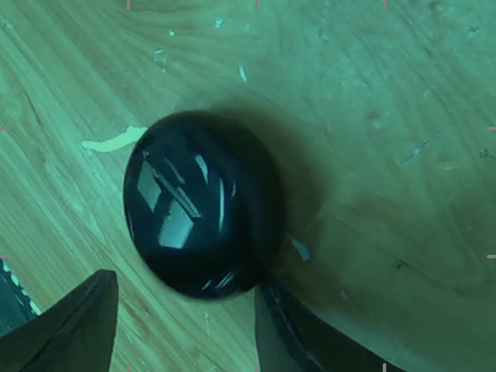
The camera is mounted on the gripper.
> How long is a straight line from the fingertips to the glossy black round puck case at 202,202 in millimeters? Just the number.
32
